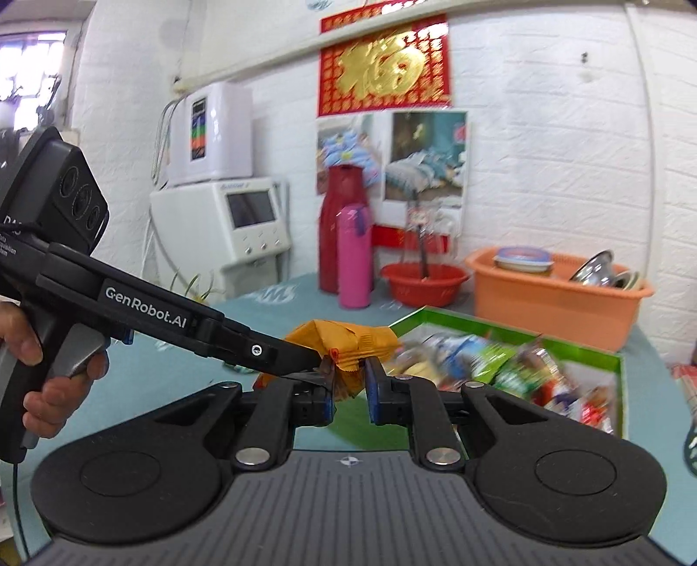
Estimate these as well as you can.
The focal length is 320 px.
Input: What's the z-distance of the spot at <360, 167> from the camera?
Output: 0.641 meters.
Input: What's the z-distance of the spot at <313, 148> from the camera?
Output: 0.771 meters.
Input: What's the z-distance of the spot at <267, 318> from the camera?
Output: 0.553 meters.
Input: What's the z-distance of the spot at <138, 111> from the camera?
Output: 0.795 meters.
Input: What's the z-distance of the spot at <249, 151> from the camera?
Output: 0.790 meters.
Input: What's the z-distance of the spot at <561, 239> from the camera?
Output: 0.540 meters.
